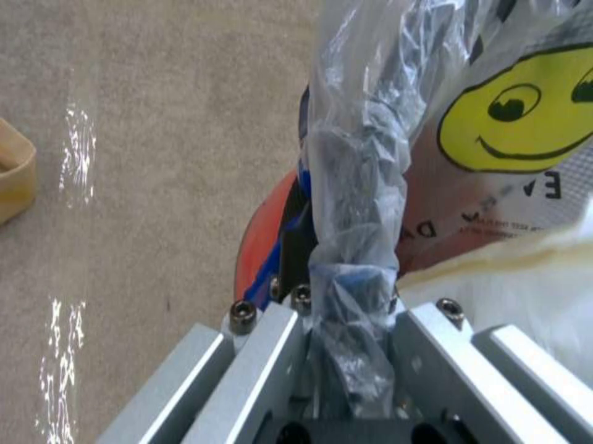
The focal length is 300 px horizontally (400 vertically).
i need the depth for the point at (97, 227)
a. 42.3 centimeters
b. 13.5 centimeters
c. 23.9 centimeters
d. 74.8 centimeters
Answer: a.
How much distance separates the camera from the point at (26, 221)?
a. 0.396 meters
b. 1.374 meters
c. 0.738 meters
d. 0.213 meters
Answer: a.
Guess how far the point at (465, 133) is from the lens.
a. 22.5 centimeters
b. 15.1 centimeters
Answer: b.
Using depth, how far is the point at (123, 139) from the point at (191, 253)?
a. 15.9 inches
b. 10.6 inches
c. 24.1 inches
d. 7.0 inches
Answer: d.
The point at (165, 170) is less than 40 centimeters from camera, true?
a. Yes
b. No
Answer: b.
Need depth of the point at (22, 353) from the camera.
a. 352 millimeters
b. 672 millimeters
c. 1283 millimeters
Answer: a.
